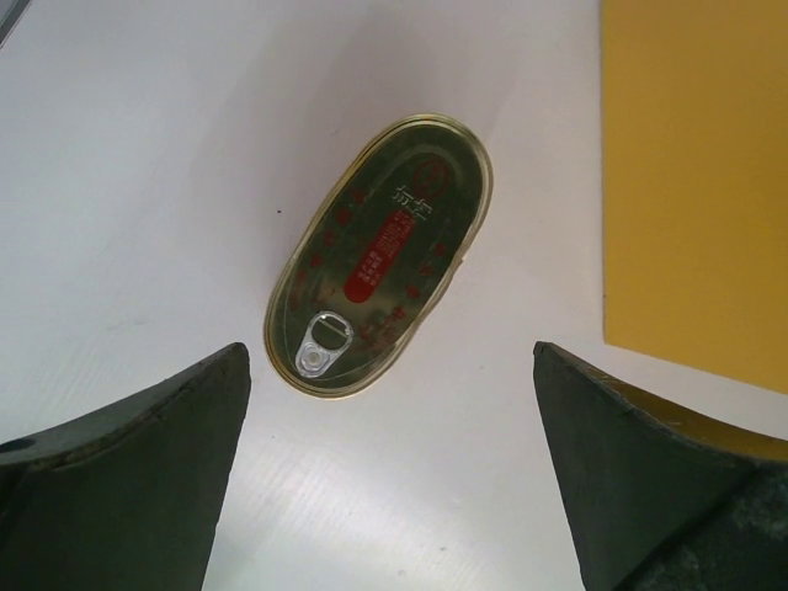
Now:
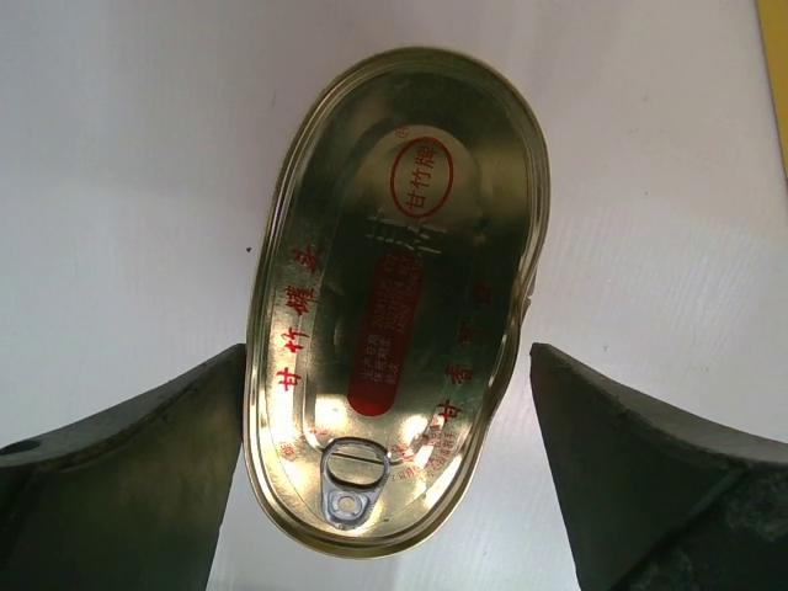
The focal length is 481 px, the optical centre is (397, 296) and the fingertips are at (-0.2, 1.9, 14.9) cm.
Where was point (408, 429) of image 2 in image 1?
[370, 317]
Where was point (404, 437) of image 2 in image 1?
[366, 322]
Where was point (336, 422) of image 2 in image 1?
[331, 299]
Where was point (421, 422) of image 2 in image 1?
[380, 316]
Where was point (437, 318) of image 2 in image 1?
[412, 255]
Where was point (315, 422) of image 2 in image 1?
[318, 295]
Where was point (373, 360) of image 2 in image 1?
[368, 267]
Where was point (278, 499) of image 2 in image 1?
[274, 340]
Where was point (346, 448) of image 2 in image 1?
[328, 319]
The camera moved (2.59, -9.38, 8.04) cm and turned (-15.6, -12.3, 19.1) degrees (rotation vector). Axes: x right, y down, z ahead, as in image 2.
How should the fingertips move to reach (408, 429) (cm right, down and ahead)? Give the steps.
Same point in image 1: (370, 317)
Lens distortion: small
Corrected for the turn = (370, 317) rotated by (15.6, 12.3, -19.1) degrees = (460, 176)
Shift in y = 176 - 429 = -253 px
Pixels from centre = 176 - 296 = -120 px
Depth = (focal length · move down - pixels from centre · move ahead) / shift = (481 · (-9.38) - (-120) · 8.04) / (-253) = (-4511.78 - (-964.8)) / (-253) = -3546.98 / (-253) = 14.0 cm
Right of the camera = (x - centre x) · depth / focal length = (408 - 397) · 14.0 / 481 = 0.3 cm
Down from the camera = (y - centre y) · depth / focal length = (429 - 296) · 14.0 / 481 = 3.9 cm
From the fingertips = (right, down, depth) - fingertips = (0.3, 3.9, 14.0) - (-0.2, 1.9, 14.9) = (0.5, 2.0, -0.9) cm
Would the fingertips close on that exact spot? yes
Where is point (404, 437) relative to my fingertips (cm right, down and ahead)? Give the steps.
Same point in image 1: (366, 322)
Lens distortion: small
Corrected for the turn = (366, 322) rotated by (15.6, 12.3, -19.1) degrees = (457, 182)
Shift in y = 182 - 437 = -255 px
Pixels from centre = 182 - 296 = -114 px
Depth = (focal length · move down - pixels from centre · move ahead) / shift = (481 · (-9.38) - (-114) · 8.04) / (-255) = (-4511.78 - (-916.56)) / (-255) = -3595.22 / (-255) = 14.1 cm
Right of the camera = (x - centre x) · depth / focal length = (404 - 397) · 14.1 / 481 = 0.2 cm
Down from the camera = (y - centre y) · depth / focal length = (437 - 296) · 14.1 / 481 = 4.1 cm
From the fingertips = (right, down, depth) - fingertips = (0.2, 4.1, 14.1) - (-0.2, 1.9, 14.9) = (0.4, 2.2, -0.8) cm
Would the fingertips close on that exact spot? yes
